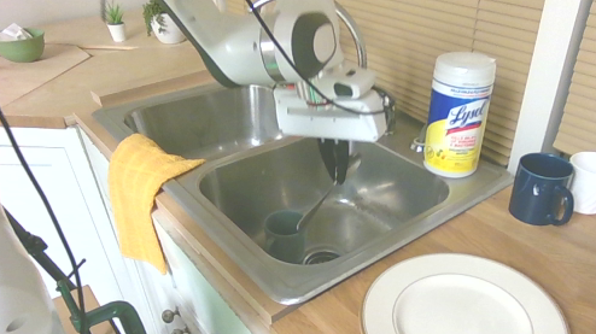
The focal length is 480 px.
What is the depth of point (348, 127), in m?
0.78
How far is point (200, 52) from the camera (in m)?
0.65
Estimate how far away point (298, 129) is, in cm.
83.2
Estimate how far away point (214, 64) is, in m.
0.66
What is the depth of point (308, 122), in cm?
81.2
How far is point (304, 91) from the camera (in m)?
0.75
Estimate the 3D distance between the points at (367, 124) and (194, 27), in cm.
28.7
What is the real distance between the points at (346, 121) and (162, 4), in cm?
31.6
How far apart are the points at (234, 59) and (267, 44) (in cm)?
5.7
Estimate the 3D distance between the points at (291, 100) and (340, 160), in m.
0.13
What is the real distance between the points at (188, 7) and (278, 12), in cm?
11.6
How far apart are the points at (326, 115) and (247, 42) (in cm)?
19.4
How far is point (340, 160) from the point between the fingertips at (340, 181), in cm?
5.4
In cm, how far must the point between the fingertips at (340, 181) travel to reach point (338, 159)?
5.4
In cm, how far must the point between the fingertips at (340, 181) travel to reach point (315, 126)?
12.0
